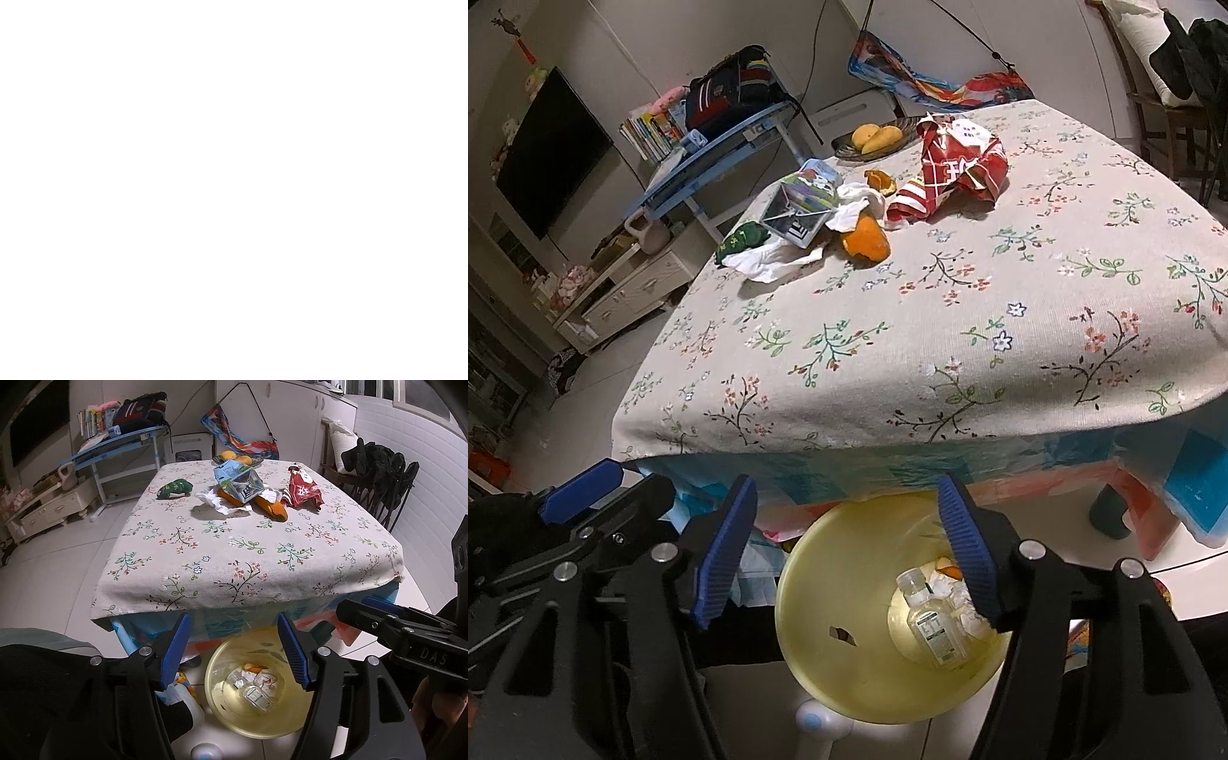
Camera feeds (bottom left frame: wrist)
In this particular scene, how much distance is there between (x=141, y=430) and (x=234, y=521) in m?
1.01

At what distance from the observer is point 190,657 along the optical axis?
34.8cm

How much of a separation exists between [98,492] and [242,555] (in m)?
1.76

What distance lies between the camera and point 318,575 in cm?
20.2

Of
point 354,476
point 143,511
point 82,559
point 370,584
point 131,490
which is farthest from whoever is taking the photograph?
point 131,490

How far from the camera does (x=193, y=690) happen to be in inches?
16.38

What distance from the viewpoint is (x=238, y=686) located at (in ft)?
1.40

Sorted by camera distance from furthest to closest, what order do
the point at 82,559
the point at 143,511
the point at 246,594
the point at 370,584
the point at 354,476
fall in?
1. the point at 354,476
2. the point at 82,559
3. the point at 143,511
4. the point at 370,584
5. the point at 246,594

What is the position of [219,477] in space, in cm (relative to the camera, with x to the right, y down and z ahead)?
(-2.4, -17.0, 30.0)

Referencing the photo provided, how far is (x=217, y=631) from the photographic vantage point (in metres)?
0.27

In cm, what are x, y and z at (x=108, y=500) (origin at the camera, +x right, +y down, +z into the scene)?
(-113.4, -63.6, 127.6)

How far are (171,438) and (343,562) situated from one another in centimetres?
130.5

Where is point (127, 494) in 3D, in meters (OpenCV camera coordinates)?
(-0.972, -0.698, 1.346)

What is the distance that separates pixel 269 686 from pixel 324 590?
36.5 centimetres

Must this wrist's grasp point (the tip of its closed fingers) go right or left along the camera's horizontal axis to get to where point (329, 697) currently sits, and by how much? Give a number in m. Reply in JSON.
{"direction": "right", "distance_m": 0.034}

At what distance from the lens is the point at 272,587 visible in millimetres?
200

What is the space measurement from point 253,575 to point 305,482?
265mm

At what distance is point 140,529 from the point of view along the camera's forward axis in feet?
0.80

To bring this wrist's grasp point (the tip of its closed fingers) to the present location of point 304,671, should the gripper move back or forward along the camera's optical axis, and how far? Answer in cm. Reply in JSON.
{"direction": "back", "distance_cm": 6.6}

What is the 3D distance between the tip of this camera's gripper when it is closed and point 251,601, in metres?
0.08

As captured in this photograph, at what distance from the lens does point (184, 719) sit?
0.824 ft

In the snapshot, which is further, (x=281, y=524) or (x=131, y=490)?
(x=131, y=490)

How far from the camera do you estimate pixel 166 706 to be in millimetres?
244

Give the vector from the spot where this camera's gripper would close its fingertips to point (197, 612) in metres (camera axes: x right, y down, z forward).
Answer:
(-0.044, 0.020, 0.093)

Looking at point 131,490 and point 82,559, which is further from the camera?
point 131,490

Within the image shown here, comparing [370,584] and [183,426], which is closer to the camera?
[370,584]

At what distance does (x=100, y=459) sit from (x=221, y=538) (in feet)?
4.05
